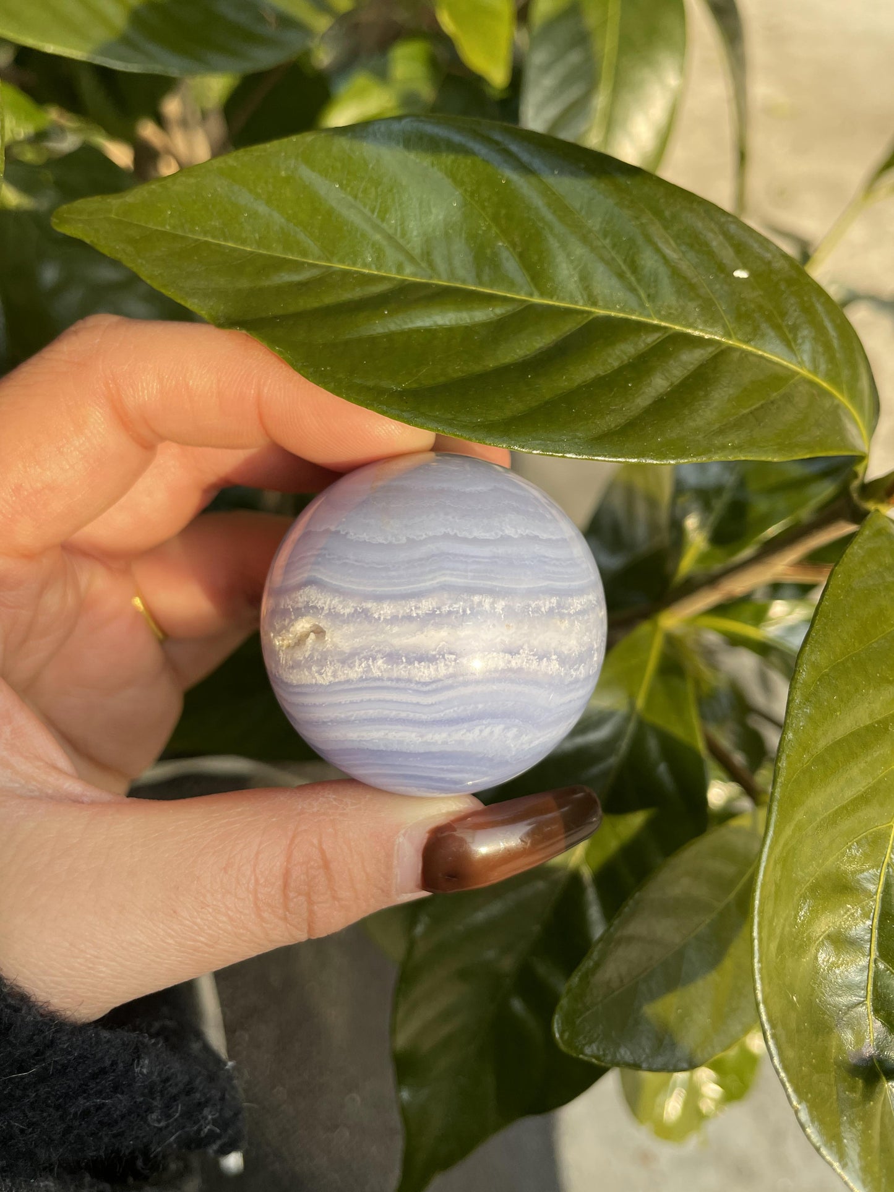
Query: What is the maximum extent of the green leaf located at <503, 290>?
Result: 10.8 cm
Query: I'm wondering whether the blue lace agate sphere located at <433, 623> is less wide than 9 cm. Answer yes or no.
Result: Yes
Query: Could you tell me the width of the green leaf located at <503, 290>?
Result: 3.9 cm
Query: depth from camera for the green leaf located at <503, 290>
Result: 15.4 cm
